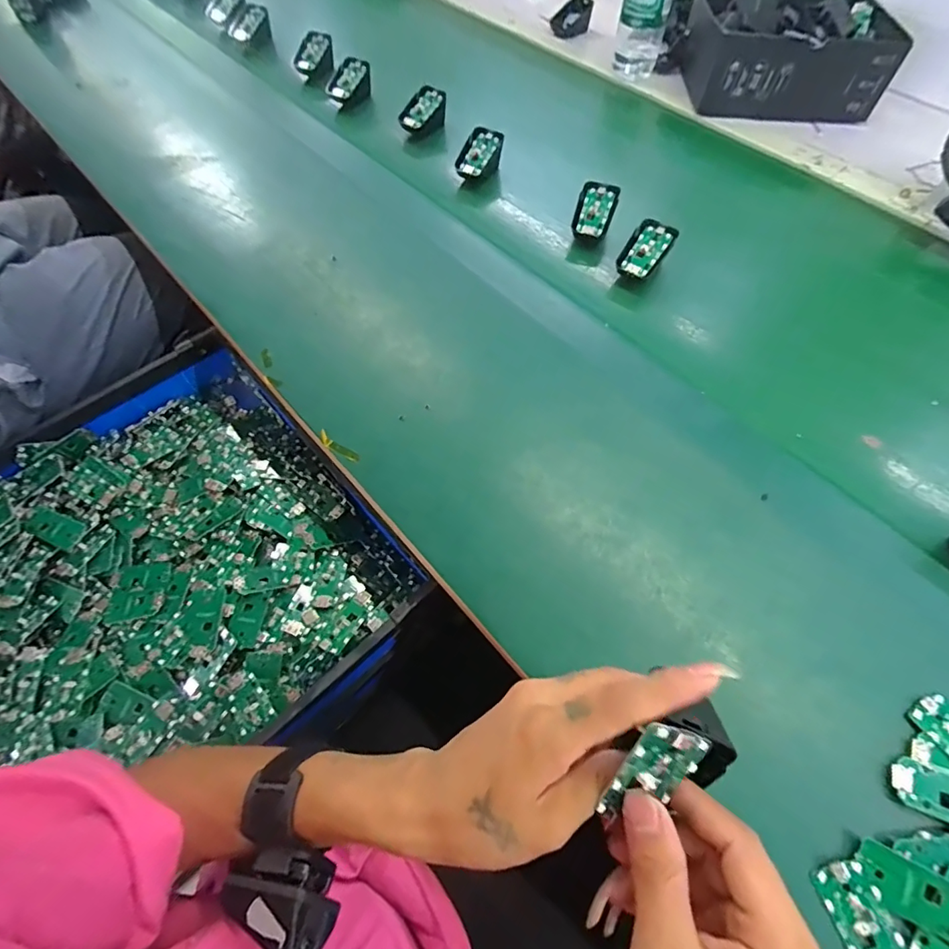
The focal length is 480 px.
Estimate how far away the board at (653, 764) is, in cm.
21.8
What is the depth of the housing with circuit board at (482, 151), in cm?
61.9
